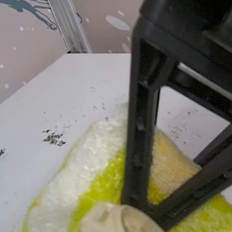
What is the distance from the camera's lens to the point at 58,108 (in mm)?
636

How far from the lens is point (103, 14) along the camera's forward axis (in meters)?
0.813

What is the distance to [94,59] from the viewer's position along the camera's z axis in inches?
30.52

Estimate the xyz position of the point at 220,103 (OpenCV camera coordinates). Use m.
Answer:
(0.037, -0.004, 0.106)

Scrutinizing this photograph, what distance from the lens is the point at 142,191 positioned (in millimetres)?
126

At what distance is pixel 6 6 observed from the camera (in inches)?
30.45

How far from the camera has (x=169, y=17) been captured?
0.094 m

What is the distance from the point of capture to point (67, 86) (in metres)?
0.702

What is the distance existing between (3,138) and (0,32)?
26.4 cm

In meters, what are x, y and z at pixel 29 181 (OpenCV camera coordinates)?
(-0.115, 0.088, 0.487)

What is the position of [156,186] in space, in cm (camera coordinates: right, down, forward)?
(1.7, 2.7, 12.9)

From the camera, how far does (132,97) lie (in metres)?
0.109

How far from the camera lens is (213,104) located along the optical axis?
0.350ft
